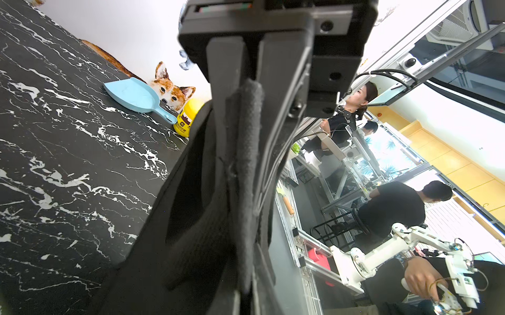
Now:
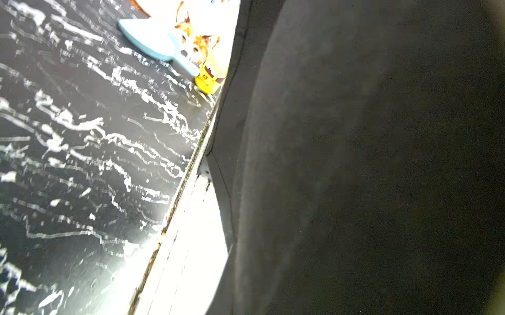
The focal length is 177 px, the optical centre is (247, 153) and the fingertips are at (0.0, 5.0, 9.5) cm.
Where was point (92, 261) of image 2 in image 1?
[78, 308]
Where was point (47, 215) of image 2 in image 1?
[38, 269]
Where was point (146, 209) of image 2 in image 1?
[128, 252]
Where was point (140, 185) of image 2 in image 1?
[122, 231]
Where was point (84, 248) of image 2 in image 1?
[70, 297]
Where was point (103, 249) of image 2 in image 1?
[88, 295]
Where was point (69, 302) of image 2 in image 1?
out of view
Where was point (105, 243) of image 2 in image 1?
[90, 290]
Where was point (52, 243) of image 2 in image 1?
[42, 295]
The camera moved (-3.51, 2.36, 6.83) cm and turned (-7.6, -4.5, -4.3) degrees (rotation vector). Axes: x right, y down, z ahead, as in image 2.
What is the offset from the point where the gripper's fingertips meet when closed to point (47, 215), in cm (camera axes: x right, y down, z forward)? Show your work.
In image 1: (38, 269)
Lens distortion: small
With the camera's turn undone = (38, 269) rotated by (7.6, 4.5, 4.3) degrees = (74, 218)
Disparity in x = 74 - 47 = 27 px
Pixels from centre = 74 - 247 = -173 px
Depth = (focal length * move right - pixels from centre * move ahead) / disparity = (177 * (-3.51) - (-173) * 6.83) / 27 = (-621.27 - (-1181.59)) / 27 = 560.32 / 27 = 20.8 cm
Right of the camera ≈ -23.5 cm
Down from the camera ≈ 6.8 cm
Offset = (right, down, depth) - fingertips = (-23.5, 6.8, 20.8) - (0.0, 5.0, 9.5) = (-23.5, 1.8, 11.3) cm
Would closing now pinch that exact spot? no
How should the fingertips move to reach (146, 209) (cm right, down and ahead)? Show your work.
In image 1: (128, 252)
Lens distortion: small
With the camera's turn undone = (128, 252) rotated by (7.6, 4.5, 4.3) degrees = (148, 212)
Disparity in y = 212 - 209 = 3 px, too small to triangulate
Depth by eye ≈ 28.7 cm
Right of the camera ≈ -16.3 cm
Down from the camera ≈ 8.5 cm
Offset = (right, down, depth) - fingertips = (-16.3, 8.5, 28.7) - (0.0, 5.0, 9.5) = (-16.3, 3.5, 19.2) cm
Would closing now pinch that exact spot? no
